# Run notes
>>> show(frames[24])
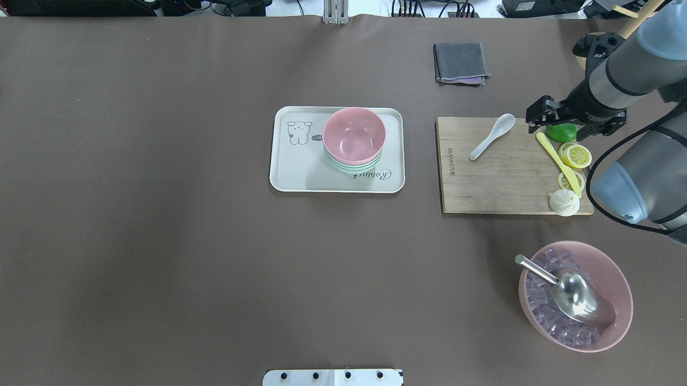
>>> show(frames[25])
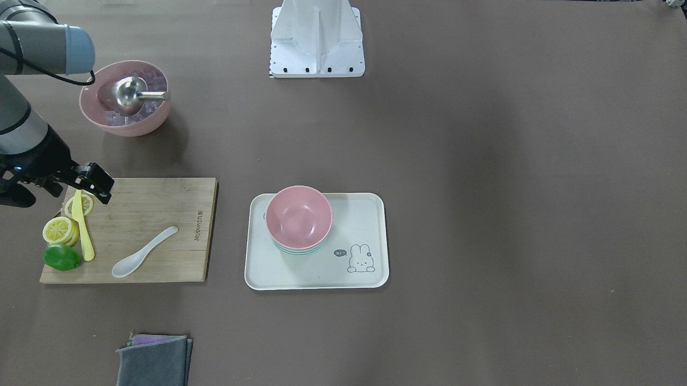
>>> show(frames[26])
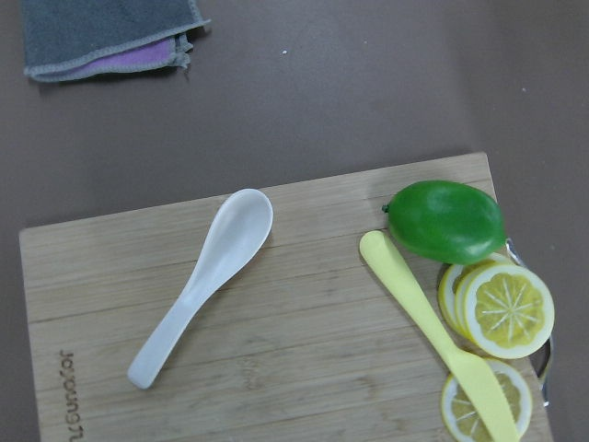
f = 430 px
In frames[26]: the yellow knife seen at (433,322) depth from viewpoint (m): 0.28
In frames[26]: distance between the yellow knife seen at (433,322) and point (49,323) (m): 0.26
